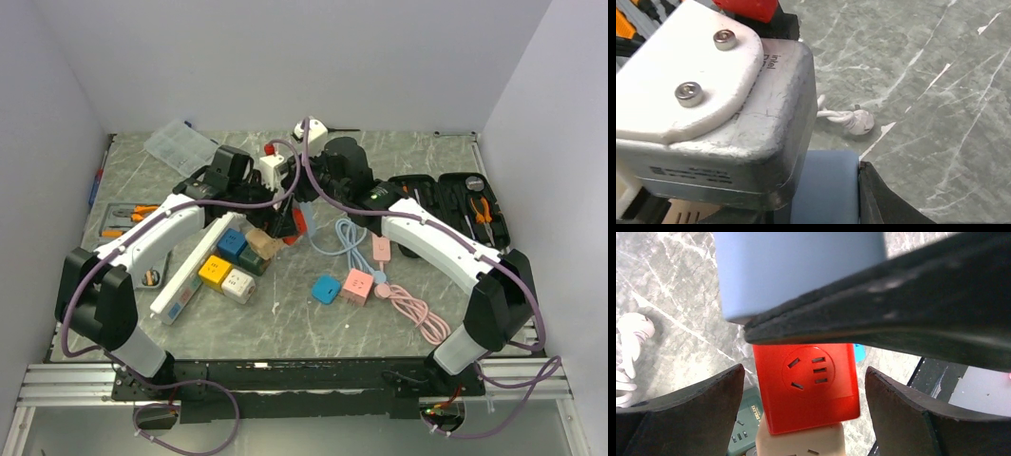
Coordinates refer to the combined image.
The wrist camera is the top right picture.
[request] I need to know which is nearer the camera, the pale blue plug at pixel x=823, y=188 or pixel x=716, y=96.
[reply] pixel x=716, y=96
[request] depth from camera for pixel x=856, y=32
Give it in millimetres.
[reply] around 460 millimetres
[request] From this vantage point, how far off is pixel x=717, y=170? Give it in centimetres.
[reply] around 7.6 centimetres
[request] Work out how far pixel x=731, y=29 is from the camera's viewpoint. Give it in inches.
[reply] around 3.5 inches
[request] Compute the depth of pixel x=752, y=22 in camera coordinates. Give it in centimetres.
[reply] around 9.5 centimetres
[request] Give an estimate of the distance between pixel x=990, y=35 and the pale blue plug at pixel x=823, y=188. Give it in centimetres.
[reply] around 40.3 centimetres
